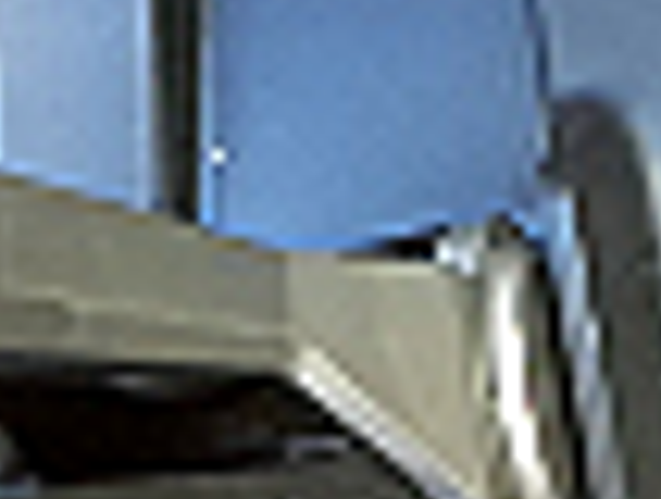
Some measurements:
- the spot at pixel (106, 305) range from camera: 211 mm
- the spot at pixel (604, 293) range from camera: 410 mm
- the spot at pixel (293, 430) range from camera: 304 mm
